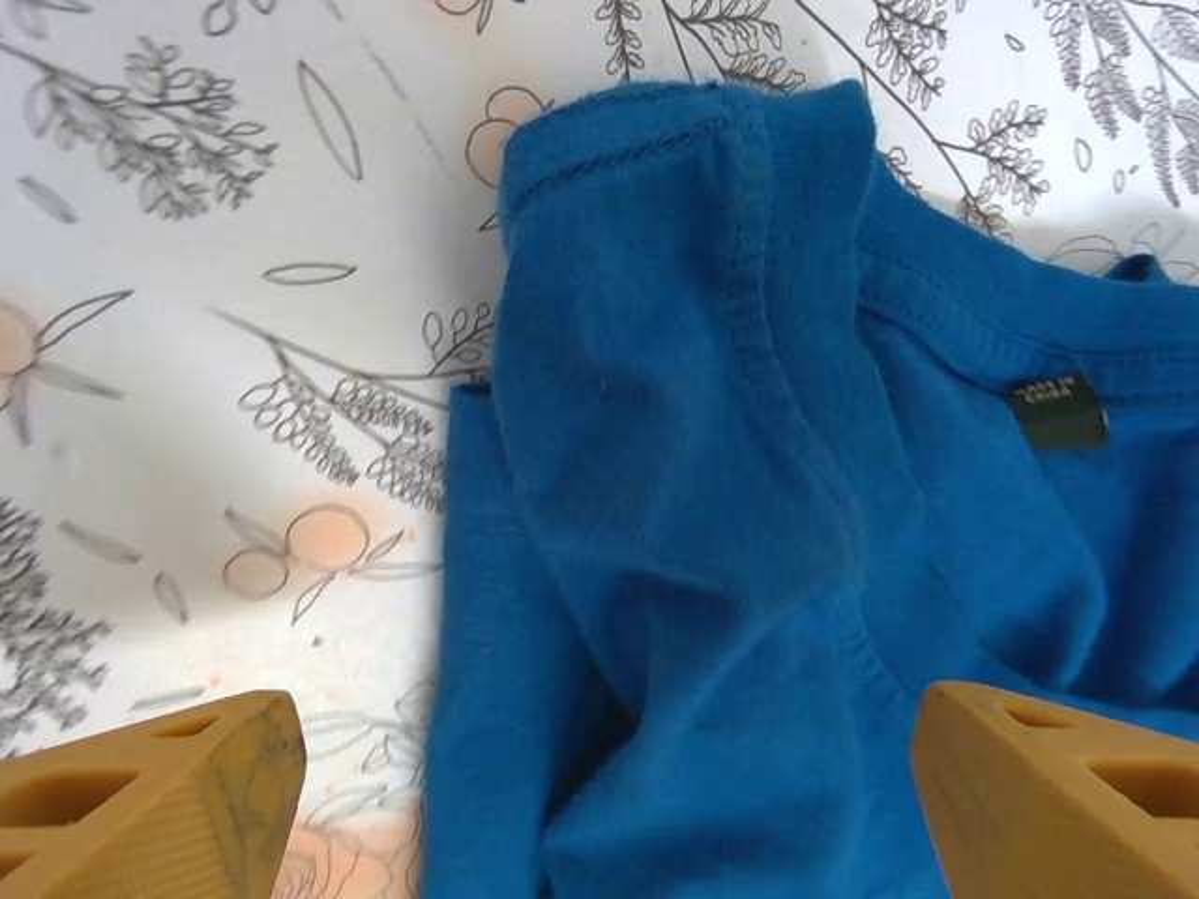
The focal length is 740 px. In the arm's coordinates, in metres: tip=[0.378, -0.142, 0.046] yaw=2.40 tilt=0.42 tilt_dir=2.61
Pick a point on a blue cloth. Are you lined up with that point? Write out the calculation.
Blue cloth: pixel (755, 506)
Going straight down, the gripper lands at: (535, 612)
Offset right in the image ≈ 0.024 m
Offset up in the image ≈ 0.024 m
Image right, in the arm's axes = (cos(yaw), sin(yaw)) = (cos(2.40), sin(2.40)) = (-0.737, 0.675)
Image up, in the arm's axes = (-sin(yaw), cos(yaw)) = (-0.675, -0.737)
Move = offset right × image right + offset up × image up = 0.024 × (-0.737, 0.675) + 0.024 × (-0.675, -0.737) = (-0.034, -0.001) m
Target = tip + move = (0.378, -0.142) + (-0.034, -0.001) = (0.344, -0.143) m
Distance to move = √((-0.034)² + (-0.001)²) = 0.034 m
Lined up (within 0.02 m)? 0.034 ≥ 0.02, so no
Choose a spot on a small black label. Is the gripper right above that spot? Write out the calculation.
Small black label: pixel (1059, 411)
Going straight down, the gripper lands at: (535, 612)
Offset right in the image ≈ 0.101 m
Offset up in the image ≈ 0.022 m
Image right, in the arm's axes = (cos(yaw), sin(yaw)) = (cos(2.40), sin(2.40)) = (-0.737, 0.675)
Image up, in the arm's axes = (-sin(yaw), cos(yaw)) = (-0.675, -0.737)
Move = offset right × image right + offset up × image up = 0.101 × (-0.737, 0.675) + 0.022 × (-0.675, -0.737) = (-0.089, 0.052) m
Target = tip + move = (0.378, -0.142) + (-0.089, 0.052) = (0.289, -0.090) m
Distance to move = √((-0.089)² + 0.052²) = 0.103 m
Lined up (within 0.02 m)? 0.103 ≥ 0.02, so no
